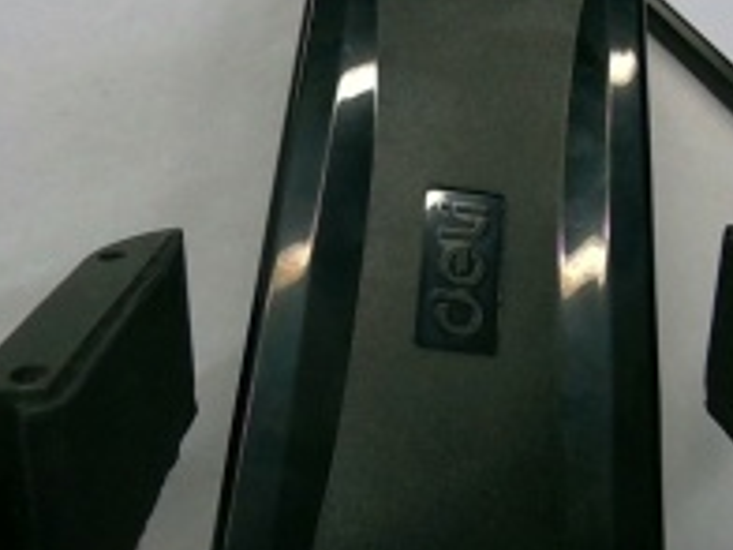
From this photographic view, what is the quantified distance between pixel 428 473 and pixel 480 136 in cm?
4.3

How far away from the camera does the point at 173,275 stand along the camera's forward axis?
88mm

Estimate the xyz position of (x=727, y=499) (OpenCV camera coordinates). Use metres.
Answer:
(0.051, 0.032, 0.116)

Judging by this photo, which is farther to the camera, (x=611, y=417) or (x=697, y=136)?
(x=697, y=136)

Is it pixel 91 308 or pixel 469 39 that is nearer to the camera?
pixel 91 308

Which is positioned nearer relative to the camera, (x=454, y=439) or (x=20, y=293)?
(x=454, y=439)

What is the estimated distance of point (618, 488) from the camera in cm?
8.7

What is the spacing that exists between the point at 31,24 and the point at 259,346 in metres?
0.083

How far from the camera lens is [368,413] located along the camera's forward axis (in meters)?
0.093

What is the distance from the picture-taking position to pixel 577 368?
0.096m

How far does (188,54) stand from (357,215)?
0.058m

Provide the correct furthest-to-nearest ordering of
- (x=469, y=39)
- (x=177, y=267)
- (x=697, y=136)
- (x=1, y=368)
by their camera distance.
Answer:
(x=697, y=136) → (x=469, y=39) → (x=177, y=267) → (x=1, y=368)

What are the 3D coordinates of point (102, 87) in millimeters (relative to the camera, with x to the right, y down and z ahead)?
(-45, -32, 137)

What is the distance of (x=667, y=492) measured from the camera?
0.116 m

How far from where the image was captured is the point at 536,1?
11.4cm

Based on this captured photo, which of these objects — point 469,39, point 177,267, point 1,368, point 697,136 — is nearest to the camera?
point 1,368

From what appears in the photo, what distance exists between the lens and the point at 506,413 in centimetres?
9.3

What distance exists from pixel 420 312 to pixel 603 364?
2.2 cm

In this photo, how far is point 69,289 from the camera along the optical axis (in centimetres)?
7.8

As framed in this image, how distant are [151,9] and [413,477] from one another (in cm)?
9.8

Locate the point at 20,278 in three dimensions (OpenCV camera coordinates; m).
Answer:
(-0.053, 0.000, 0.125)

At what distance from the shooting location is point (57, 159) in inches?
5.21

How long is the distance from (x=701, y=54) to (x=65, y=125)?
110mm
